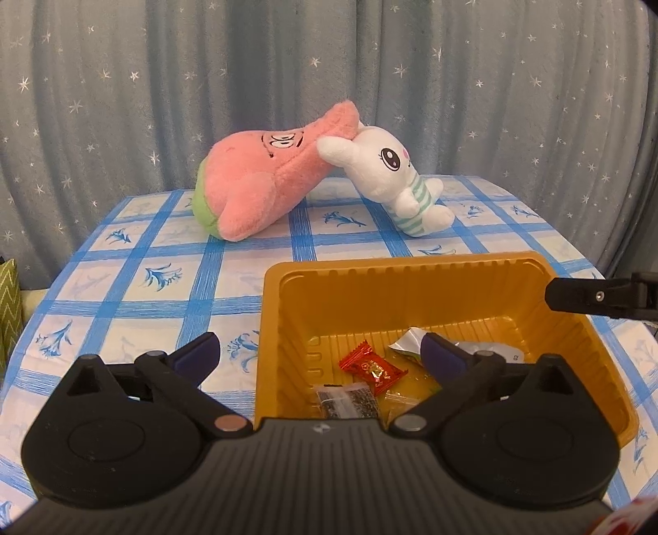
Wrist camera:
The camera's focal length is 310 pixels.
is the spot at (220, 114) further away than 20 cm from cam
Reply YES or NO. YES
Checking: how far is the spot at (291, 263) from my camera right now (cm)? 24.5
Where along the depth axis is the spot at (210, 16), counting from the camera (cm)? 39.3
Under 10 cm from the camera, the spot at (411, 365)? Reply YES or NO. NO
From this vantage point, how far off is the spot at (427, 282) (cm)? 25.1
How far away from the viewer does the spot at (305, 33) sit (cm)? 40.4
